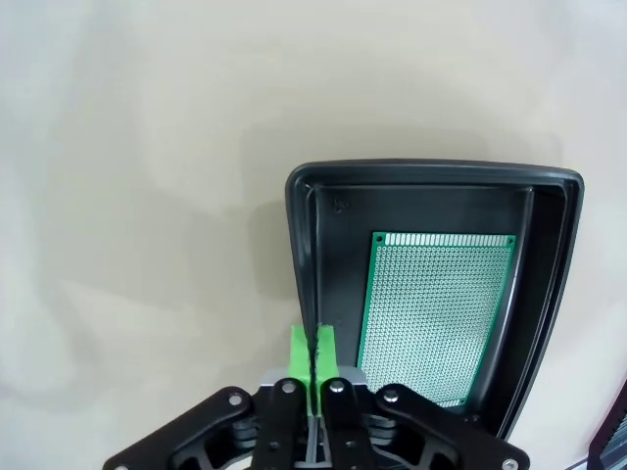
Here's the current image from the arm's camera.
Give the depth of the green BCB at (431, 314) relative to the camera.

around 6.9 in

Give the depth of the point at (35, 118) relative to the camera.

around 5.1 in

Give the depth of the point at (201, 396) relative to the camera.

around 7.5 in

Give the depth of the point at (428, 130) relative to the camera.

around 5.8 in

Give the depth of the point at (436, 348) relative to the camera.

around 7.3 in

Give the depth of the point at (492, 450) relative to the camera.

around 3.1 in

